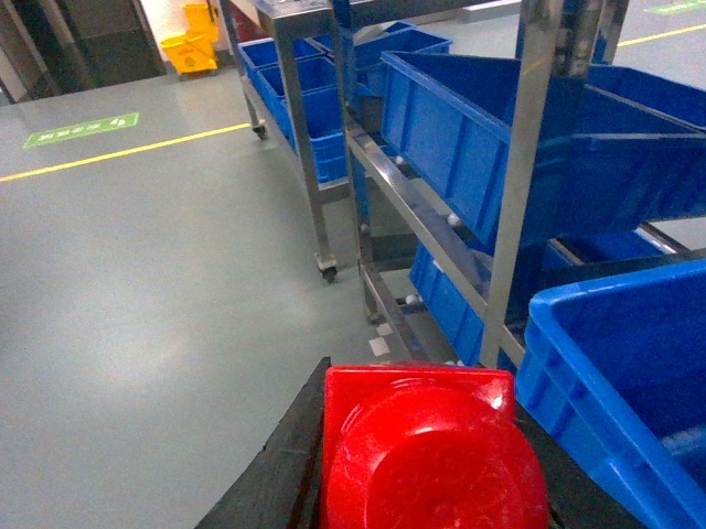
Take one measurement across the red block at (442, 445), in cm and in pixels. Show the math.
Real size ≈ 3.3 cm
Edges: (323, 445), (530, 445)
Size in the image = 530 - 323 = 207 px
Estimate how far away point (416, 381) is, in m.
0.07
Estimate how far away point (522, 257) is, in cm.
48.5
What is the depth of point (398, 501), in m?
0.06
